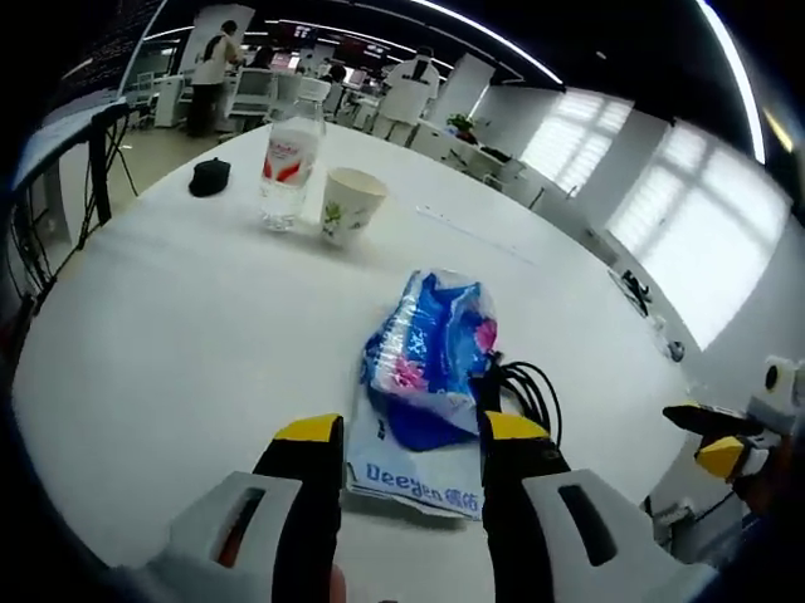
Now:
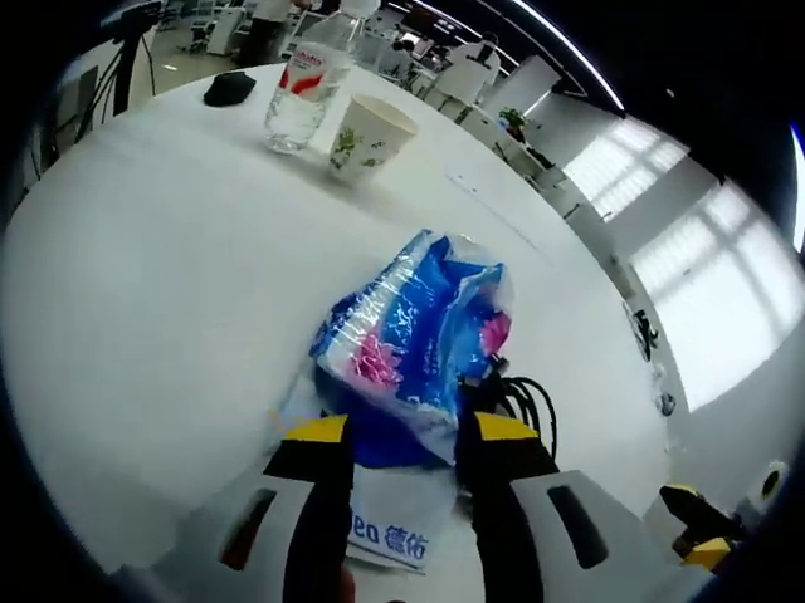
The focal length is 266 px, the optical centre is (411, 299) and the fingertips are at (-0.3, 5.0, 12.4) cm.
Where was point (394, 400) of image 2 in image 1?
[428, 395]
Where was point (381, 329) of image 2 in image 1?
[405, 353]
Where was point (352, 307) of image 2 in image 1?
[381, 342]
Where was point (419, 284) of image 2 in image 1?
[422, 314]
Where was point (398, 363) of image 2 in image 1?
[422, 373]
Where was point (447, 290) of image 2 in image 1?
[443, 313]
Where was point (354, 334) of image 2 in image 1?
[388, 360]
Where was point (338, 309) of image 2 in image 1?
[370, 347]
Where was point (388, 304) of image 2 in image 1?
[405, 334]
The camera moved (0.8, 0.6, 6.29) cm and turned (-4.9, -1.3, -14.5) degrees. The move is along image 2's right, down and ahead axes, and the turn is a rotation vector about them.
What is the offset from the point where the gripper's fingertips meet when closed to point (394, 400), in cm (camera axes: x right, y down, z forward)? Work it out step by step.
Match in image 1: (428, 395)
Lens distortion: small
Corrected for the turn = (428, 395) rotated by (4.9, 1.3, 14.5) degrees = (412, 372)
Shift in y = 372 - 400 = -28 px
Pixels from centre = 372 - 299 = 73 px
Depth = (focal length * move down - pixels from centre * move ahead) / shift = (266 * 0.6 - 73 * 6.29) / (-28) = (159.6 - 459.17) / (-28) = -299.57 / (-28) = 10.7 cm
Right of the camera: about -0.7 cm
Down from the camera: about 4.3 cm
From the fingertips = (right, down, depth) - fingertips = (-0.7, 4.3, 10.7) - (-0.3, 5.0, 12.4) = (-0.4, -0.7, -1.7) cm
If I closed now, would that point be between the fingertips? yes
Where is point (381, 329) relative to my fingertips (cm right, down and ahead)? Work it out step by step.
Match in image 1: (405, 353)
Lens distortion: small
Corrected for the turn = (405, 353) rotated by (4.9, 1.3, 14.5) degrees = (401, 327)
Shift in x = 401 - 381 = 20 px
Pixels from centre = 401 - 411 = -10 px
Depth = (focal length * move right - pixels from centre * move ahead) / shift = (266 * 0.8 - (-10) * 6.29) / 20 = (212.8 - (-62.9)) / 20 = 275.7 / 20 = 13.8 cm
Right of the camera = (x - centre x) * depth / focal length = (381 - 411) * 13.8 / 266 = -1.6 cm
Down from the camera = (y - centre y) * depth / focal length = (329 - 299) * 13.8 / 266 = 1.6 cm
From the fingertips = (right, down, depth) - fingertips = (-1.6, 1.6, 13.8) - (-0.3, 5.0, 12.4) = (-1.3, -3.4, 1.4) cm
If I closed now, would that point be between the fingertips? no
